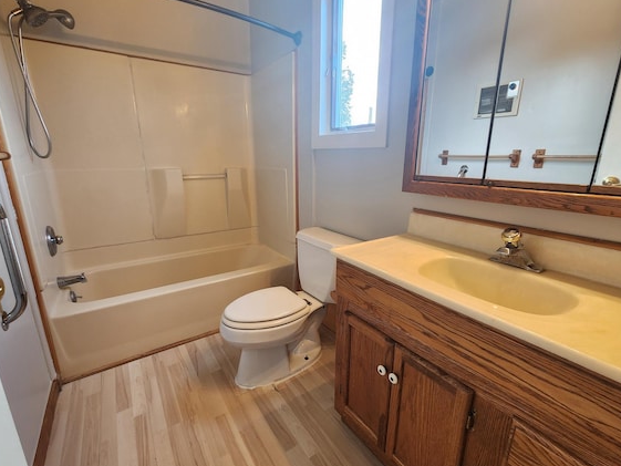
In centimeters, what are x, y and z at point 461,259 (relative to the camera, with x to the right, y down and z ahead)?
(53, 9, 102)

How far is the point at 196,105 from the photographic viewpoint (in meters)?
2.28

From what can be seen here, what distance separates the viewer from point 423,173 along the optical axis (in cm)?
123

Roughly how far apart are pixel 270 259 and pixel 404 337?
63.4 inches

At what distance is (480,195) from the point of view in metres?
1.02

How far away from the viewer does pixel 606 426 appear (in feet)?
1.68

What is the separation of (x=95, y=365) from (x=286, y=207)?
148 centimetres

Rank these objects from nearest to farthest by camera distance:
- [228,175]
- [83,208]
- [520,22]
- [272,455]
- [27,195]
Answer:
[520,22] < [272,455] < [27,195] < [83,208] < [228,175]

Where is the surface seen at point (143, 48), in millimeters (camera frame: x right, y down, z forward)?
(-1152, -1274, 2020)

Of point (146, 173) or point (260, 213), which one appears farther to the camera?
point (260, 213)

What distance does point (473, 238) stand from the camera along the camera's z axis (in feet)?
3.55

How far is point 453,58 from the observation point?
111cm

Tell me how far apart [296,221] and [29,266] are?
57.2 inches

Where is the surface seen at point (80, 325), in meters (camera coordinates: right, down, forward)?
(-1.21, 0.49, 1.54)

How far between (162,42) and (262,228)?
5.06 ft

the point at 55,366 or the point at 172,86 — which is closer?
the point at 55,366

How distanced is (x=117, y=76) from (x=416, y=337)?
2394mm

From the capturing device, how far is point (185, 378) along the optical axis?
1573 mm

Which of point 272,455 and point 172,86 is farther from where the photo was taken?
point 172,86

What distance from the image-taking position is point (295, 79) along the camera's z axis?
1.87m

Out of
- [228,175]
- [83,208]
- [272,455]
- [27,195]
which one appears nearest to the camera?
[272,455]

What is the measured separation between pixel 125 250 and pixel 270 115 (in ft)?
4.92

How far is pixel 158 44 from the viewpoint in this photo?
206 centimetres
